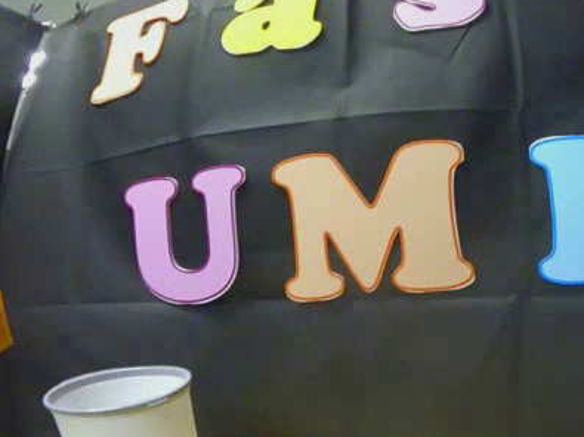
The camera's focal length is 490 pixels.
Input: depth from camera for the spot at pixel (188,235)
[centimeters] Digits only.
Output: 71.8
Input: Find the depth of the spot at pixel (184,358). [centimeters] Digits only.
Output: 69.5
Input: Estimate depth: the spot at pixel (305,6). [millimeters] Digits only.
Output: 718
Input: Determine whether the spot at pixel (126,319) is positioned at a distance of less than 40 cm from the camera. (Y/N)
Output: N
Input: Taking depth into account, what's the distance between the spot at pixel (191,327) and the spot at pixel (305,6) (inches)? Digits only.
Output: 22.9
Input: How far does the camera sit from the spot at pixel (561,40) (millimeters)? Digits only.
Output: 570
